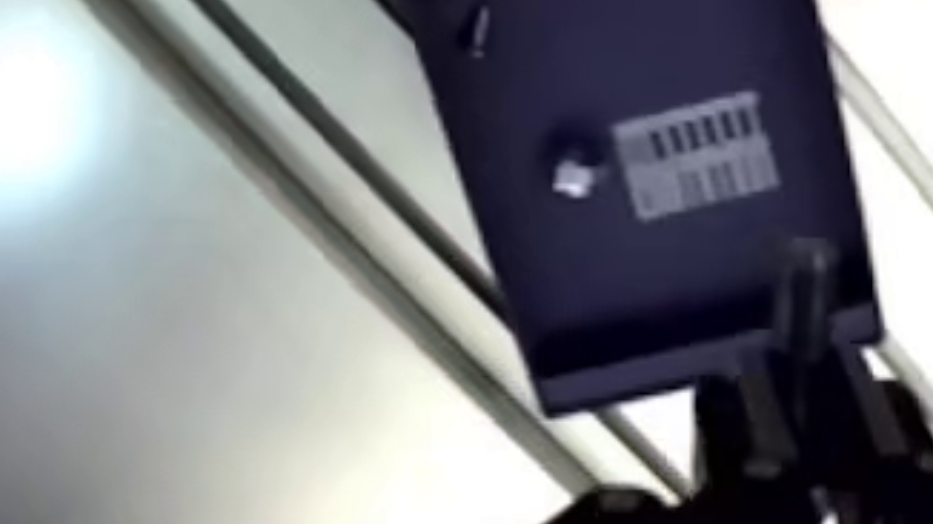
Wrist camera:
the white barcode label maximum length:
5.1 centimetres
the white barcode label measured width:
3.5 centimetres
depth of the white barcode label:
37.4 centimetres
